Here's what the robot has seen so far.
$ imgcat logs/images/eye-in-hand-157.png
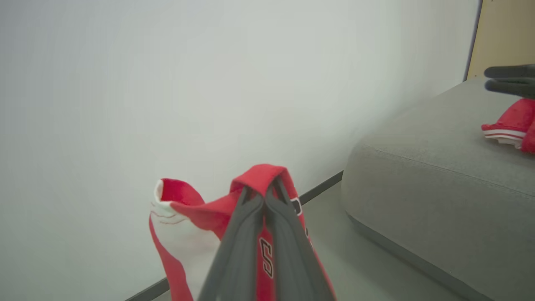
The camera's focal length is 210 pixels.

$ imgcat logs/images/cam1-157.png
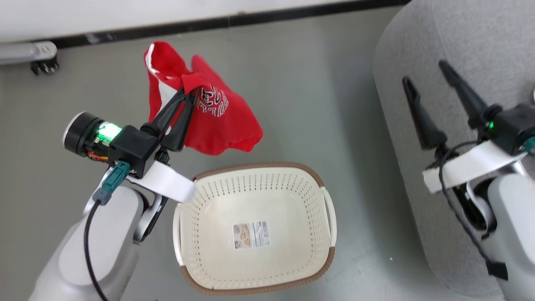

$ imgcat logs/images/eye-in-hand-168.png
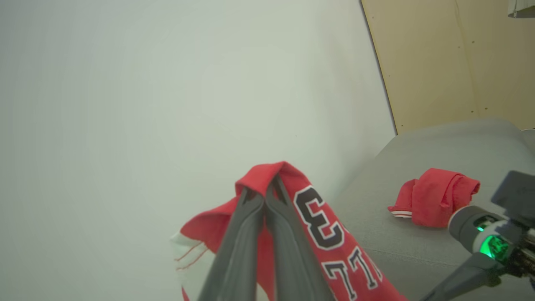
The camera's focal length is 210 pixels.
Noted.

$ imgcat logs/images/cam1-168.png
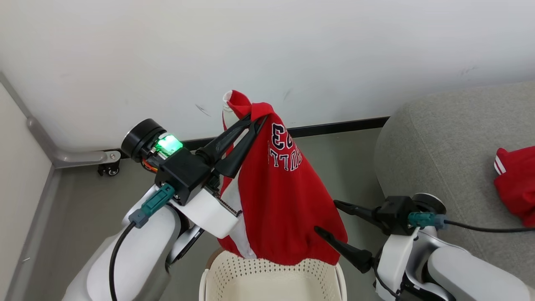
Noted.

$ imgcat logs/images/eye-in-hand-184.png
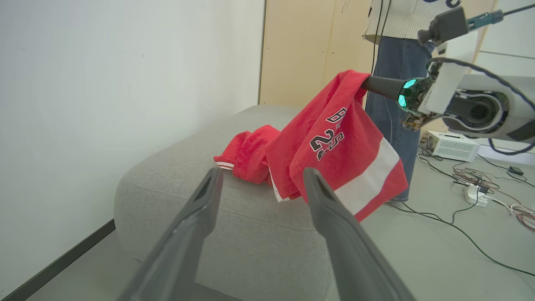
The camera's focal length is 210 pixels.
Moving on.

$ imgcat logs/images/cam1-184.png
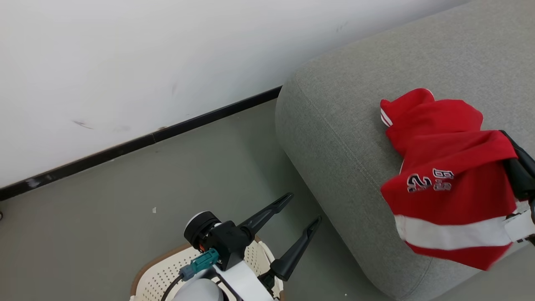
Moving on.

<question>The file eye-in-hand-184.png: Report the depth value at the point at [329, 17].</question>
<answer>142.6 centimeters</answer>
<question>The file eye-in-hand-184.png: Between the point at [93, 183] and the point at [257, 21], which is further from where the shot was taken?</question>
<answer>The point at [257, 21]</answer>
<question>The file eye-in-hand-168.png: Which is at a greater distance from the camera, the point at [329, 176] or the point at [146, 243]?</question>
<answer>The point at [329, 176]</answer>
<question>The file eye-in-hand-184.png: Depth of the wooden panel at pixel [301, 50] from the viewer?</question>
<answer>154.7 centimeters</answer>
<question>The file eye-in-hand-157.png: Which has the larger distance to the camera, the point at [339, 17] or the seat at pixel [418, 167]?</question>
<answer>The point at [339, 17]</answer>
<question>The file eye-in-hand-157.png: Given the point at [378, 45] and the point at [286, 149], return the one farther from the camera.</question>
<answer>The point at [378, 45]</answer>
